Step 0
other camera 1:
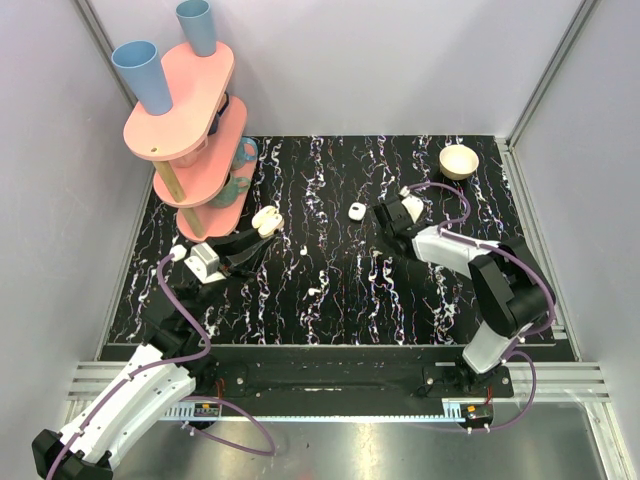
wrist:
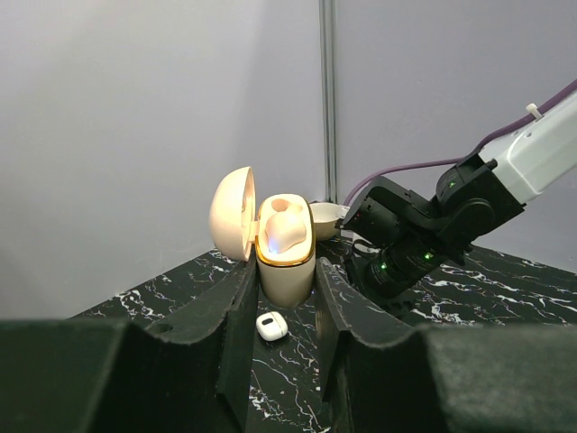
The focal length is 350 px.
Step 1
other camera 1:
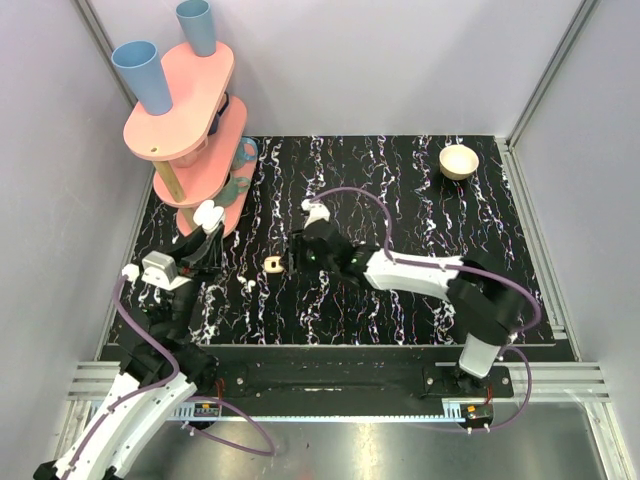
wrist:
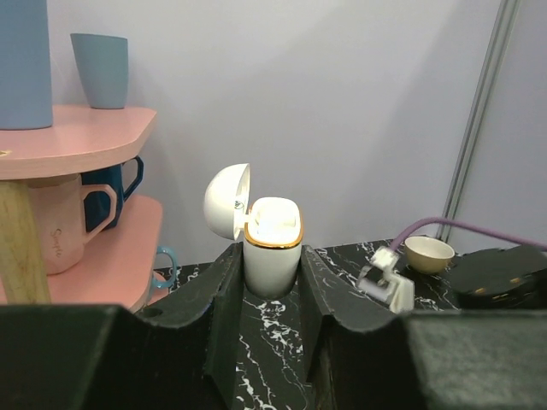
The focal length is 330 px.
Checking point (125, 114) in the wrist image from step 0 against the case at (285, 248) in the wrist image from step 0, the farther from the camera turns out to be point (125, 114) in the wrist image from step 0.
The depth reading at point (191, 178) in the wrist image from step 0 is 75.7 cm.
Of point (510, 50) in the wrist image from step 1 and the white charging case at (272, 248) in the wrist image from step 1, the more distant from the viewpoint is point (510, 50) in the wrist image from step 1.
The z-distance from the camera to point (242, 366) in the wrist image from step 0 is 9.3 cm.
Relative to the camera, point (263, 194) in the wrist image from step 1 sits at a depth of 78.5 cm.
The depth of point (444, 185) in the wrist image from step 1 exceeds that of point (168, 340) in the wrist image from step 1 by 94.6 cm.
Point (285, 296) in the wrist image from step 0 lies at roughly 13.3 cm from the camera.
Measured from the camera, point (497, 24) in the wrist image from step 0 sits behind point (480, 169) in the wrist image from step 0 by 32.7 cm.
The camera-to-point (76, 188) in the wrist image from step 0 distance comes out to 59.9 cm.
